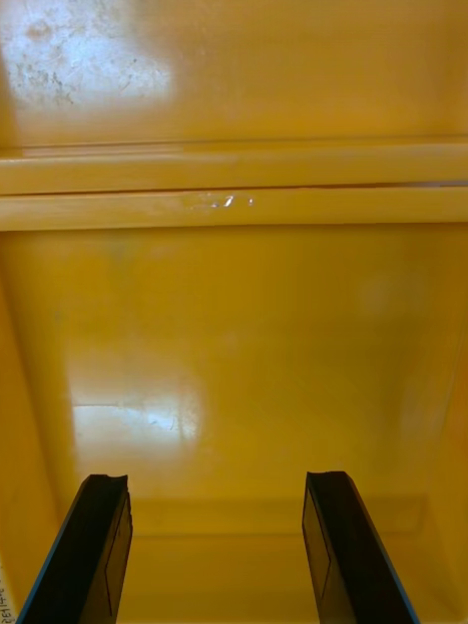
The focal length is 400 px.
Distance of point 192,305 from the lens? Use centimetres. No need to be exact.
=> Roughly 25 centimetres from the viewpoint.
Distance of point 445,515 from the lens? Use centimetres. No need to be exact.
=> Roughly 30 centimetres from the viewpoint.
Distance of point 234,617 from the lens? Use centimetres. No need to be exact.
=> Roughly 29 centimetres from the viewpoint.
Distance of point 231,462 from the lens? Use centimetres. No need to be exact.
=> Roughly 30 centimetres from the viewpoint.
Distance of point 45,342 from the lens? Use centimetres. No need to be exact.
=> Roughly 26 centimetres from the viewpoint.
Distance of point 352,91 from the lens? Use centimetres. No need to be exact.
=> Roughly 21 centimetres from the viewpoint.
